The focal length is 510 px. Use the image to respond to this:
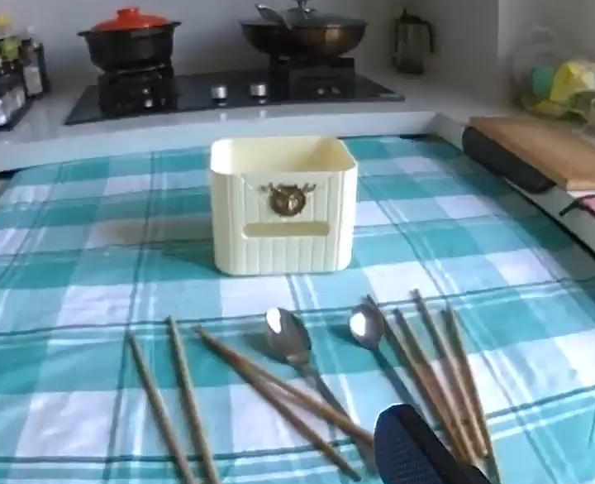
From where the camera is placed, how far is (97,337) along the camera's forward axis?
1.563 ft

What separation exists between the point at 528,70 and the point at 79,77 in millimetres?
1227

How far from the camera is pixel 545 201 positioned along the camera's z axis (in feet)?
2.45

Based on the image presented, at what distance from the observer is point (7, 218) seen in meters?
0.71

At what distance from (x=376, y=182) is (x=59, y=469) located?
0.66 meters

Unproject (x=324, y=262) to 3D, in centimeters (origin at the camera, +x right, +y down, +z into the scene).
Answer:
(3.2, 2.4, 59.5)

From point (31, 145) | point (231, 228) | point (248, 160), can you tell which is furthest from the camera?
point (31, 145)

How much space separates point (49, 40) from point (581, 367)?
1.47 metres

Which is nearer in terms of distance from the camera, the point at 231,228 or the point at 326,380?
the point at 326,380

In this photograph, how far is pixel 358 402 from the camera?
0.42 m

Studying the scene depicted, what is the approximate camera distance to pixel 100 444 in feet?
1.18

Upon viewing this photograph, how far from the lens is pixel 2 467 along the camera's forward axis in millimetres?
321

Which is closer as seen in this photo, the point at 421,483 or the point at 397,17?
the point at 421,483

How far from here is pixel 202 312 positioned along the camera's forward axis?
0.53m

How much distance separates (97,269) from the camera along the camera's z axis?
1.922 ft

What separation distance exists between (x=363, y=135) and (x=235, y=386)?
0.72 metres

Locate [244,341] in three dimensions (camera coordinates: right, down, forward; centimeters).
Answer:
(-5.0, 9.6, 48.8)

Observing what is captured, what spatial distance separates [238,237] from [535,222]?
479mm

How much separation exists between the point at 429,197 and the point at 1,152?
0.79 metres

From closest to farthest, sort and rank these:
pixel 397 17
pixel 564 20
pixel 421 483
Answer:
pixel 421 483 < pixel 564 20 < pixel 397 17

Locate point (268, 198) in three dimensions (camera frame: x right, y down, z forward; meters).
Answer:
(-0.030, -0.046, 0.544)

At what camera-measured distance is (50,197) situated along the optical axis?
0.78 m

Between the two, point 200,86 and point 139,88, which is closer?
point 139,88
